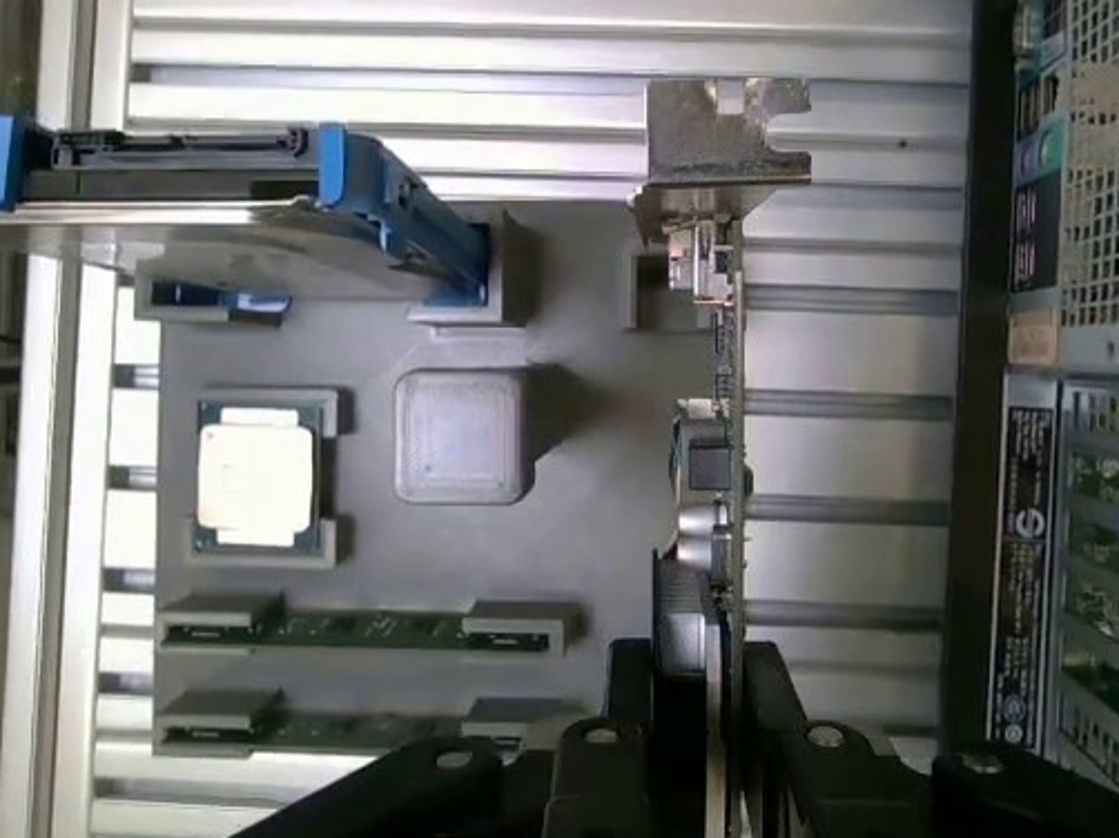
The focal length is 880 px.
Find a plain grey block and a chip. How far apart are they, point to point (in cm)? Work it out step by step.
Plain grey block: pixel (460, 440), depth ≈ 18.1 cm
Chip: pixel (261, 473), depth ≈ 30.6 cm
Difference in the image plane ≈ 9.7 cm
Depth difference = 30.6 − 18.1 = 12.5 cm
Total distance = √(difference in the image plane² + depth difference²) = √(9.7² + 12.5²) = 15.8 cm
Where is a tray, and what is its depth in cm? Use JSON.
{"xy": [567, 529], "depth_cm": 31.7}
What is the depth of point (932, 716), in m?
0.312
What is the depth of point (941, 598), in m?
0.313
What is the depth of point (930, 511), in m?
0.315
